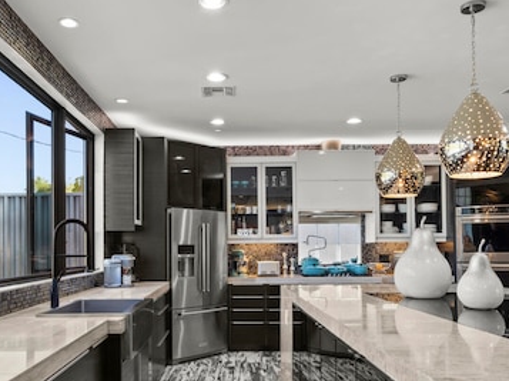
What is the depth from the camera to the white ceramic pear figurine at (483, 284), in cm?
213.3
